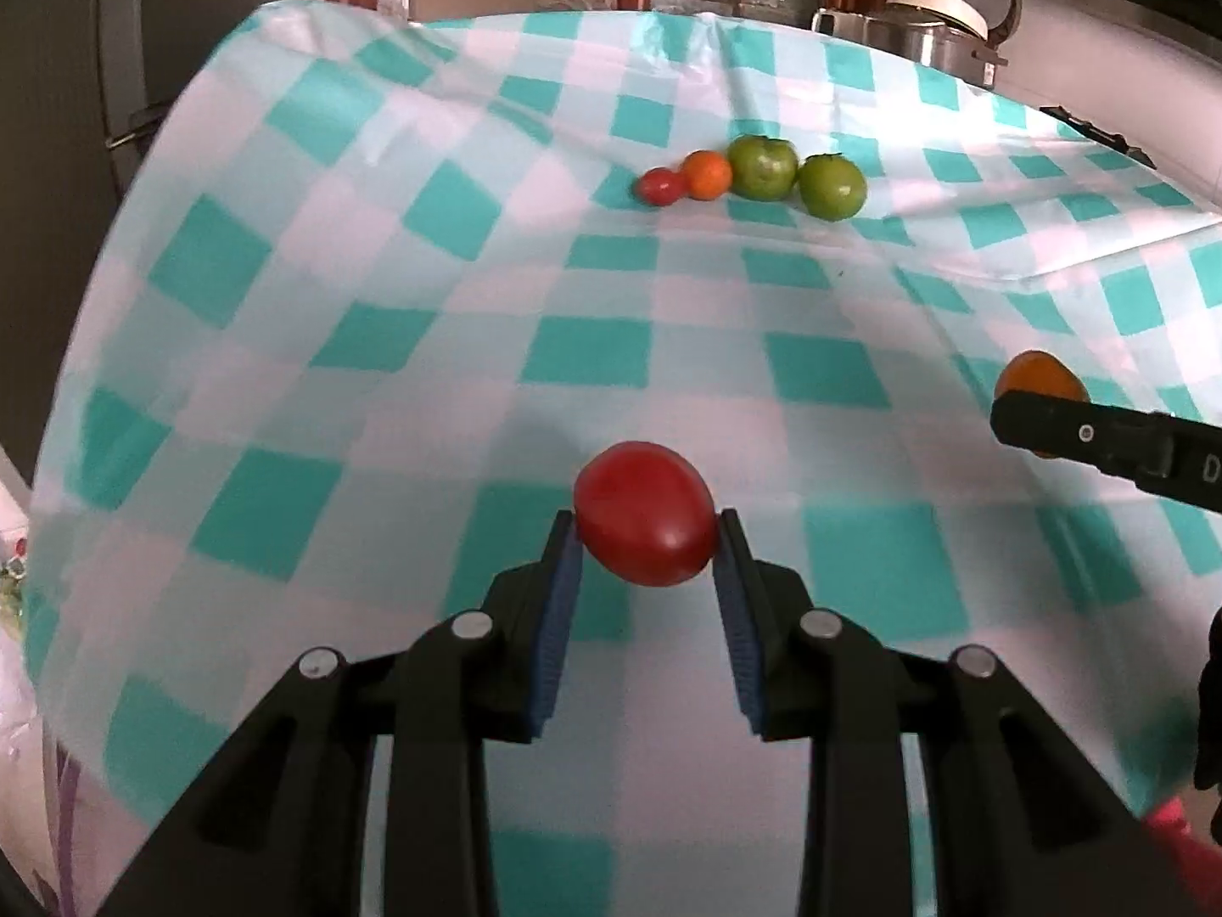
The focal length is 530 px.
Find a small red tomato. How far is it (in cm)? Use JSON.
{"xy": [661, 186], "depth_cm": 39.6}
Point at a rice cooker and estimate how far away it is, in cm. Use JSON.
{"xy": [950, 23], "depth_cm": 77.4}
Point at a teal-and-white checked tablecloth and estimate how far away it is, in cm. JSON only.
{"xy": [585, 350], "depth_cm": 24.4}
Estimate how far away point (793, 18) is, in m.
1.374
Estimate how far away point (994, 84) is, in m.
0.880
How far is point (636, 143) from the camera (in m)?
0.452
